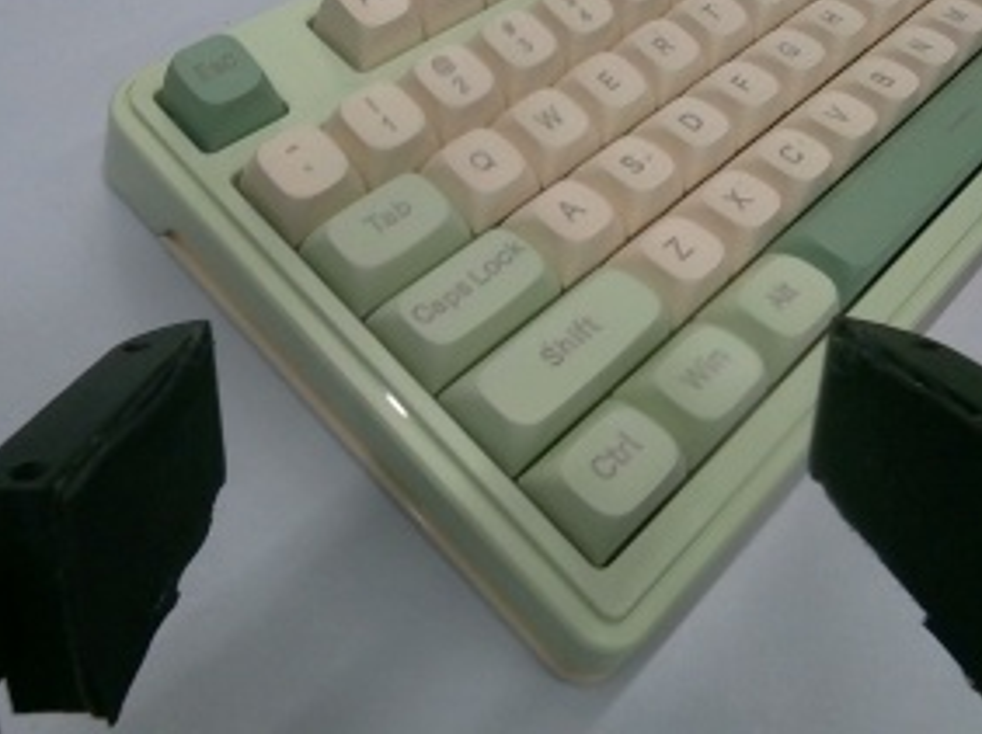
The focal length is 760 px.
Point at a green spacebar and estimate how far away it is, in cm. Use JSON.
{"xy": [851, 234], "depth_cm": 14.6}
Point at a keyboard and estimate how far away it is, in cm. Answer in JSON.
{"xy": [635, 133], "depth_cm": 15.7}
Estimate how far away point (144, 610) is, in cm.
7.6
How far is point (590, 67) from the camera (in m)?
0.162
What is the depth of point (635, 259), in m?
0.138
